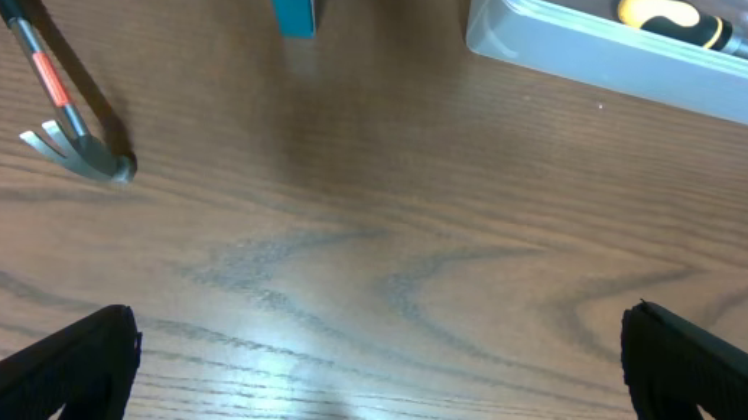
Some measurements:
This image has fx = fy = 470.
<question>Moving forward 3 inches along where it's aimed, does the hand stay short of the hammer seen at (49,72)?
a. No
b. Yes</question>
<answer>b</answer>
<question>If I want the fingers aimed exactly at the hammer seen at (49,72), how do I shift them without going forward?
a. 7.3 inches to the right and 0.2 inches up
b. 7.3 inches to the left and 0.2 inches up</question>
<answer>b</answer>
